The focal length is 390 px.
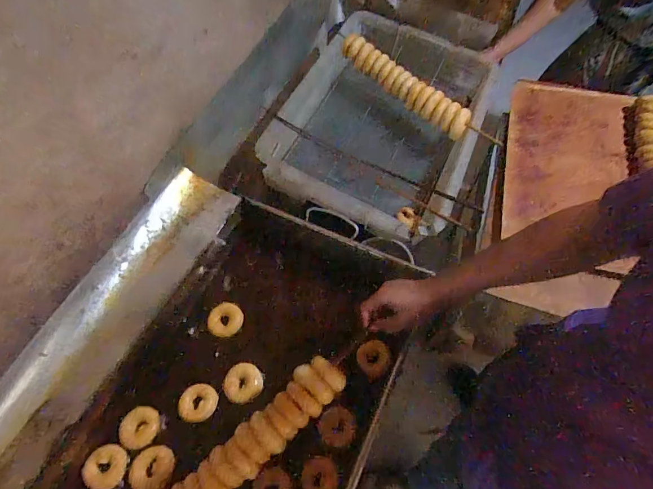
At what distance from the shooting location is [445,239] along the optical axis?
3.246ft

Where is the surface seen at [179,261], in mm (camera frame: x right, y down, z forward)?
(-321, 38, 847)

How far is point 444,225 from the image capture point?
0.887 m

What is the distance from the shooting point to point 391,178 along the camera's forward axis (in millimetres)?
1028

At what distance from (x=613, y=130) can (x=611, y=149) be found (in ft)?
0.177

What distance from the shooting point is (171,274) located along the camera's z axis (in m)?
0.836

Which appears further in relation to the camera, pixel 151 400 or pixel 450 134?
pixel 450 134

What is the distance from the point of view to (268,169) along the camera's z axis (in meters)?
0.985

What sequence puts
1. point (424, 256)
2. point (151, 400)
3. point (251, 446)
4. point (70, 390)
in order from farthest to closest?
point (424, 256) > point (151, 400) > point (70, 390) > point (251, 446)

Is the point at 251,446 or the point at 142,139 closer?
the point at 251,446

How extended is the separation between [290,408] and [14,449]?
1.549ft

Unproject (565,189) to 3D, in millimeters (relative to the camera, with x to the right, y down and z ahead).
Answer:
(608, -140, 988)

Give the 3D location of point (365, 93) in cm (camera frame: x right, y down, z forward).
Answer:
(10.6, -41.4, 106.4)

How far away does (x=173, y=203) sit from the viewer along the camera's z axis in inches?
33.37

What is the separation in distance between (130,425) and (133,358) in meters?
0.126

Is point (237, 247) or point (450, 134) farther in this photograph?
point (450, 134)

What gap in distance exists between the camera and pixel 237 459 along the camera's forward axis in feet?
2.099

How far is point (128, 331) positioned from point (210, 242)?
245 mm

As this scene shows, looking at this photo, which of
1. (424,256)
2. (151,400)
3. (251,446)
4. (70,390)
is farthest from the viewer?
(424,256)

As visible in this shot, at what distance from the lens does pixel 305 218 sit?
2.800 feet

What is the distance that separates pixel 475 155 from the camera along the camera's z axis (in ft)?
3.406

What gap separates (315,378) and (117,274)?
1.455 ft

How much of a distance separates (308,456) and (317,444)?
1.00 inches
